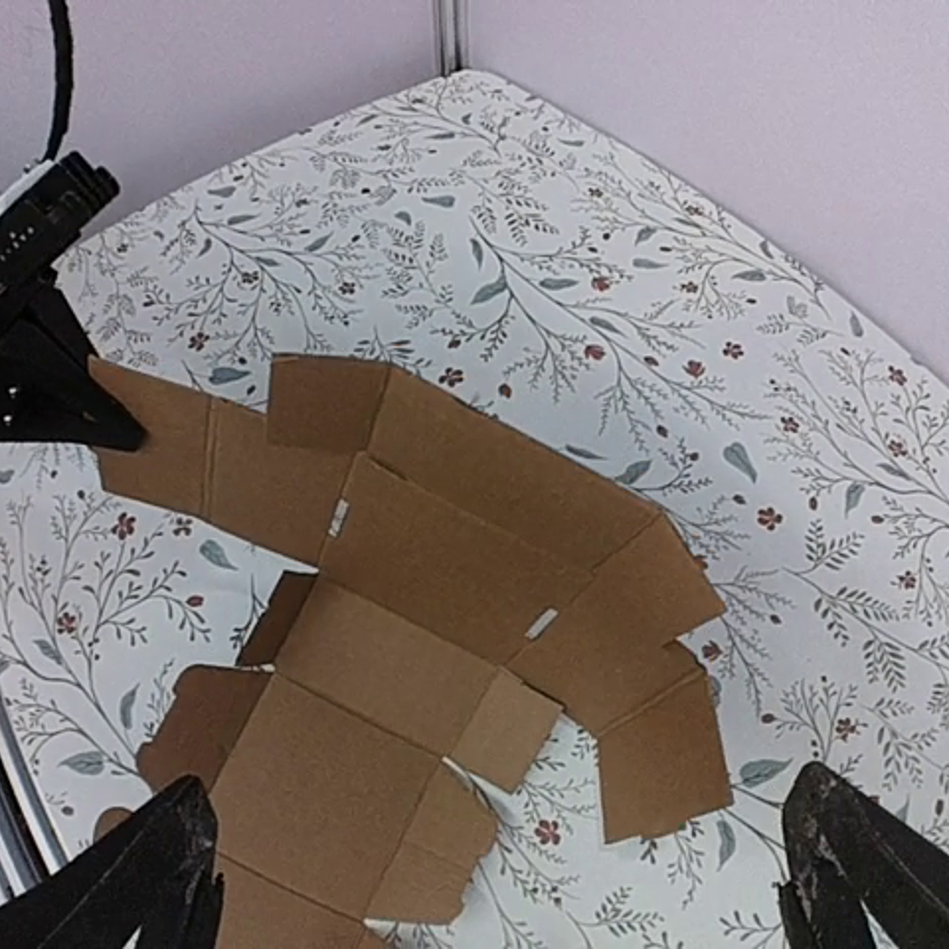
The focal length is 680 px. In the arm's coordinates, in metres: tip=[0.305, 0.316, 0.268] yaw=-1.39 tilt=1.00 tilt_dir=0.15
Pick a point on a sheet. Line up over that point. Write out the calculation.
Sheet: at (451, 596)
Where the gripper would land: (478, 842)
Offset right in the image ≈ -0.012 m
Offset up in the image ≈ 0.115 m
Image right, in the arm's axes = (cos(yaw), sin(yaw)) = (cos(-1.39), sin(-1.39)) = (0.180, -0.984)
Image up, in the arm's axes = (-sin(yaw), cos(yaw)) = (0.984, 0.180)
Move = offset right · image right + offset up · image up = -0.012 · (0.180, -0.984) + 0.115 · (0.984, 0.180) = (0.111, 0.033) m
Goal = tip + move = (0.305, 0.316) + (0.111, 0.033) = (0.416, 0.349) m
Length of the move = √(0.111² + 0.033²) = 0.116 m
Already lined up (within 0.02 m)? 0.116 ≥ 0.02, so no
